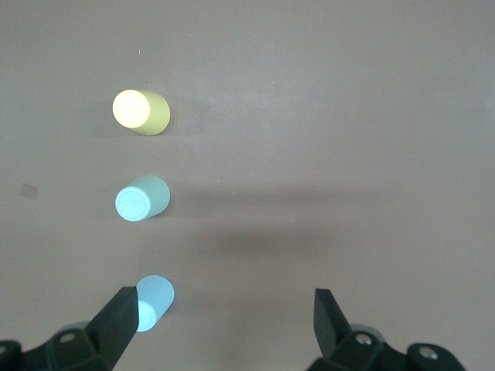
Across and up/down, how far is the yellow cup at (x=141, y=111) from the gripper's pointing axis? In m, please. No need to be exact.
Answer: 0.15 metres to the left, 0.14 metres up.
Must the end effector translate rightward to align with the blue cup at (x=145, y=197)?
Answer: No.
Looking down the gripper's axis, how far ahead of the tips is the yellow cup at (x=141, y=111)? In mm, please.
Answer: 302 millimetres.
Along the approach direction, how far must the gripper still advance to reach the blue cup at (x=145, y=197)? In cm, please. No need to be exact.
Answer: 31 centimetres.
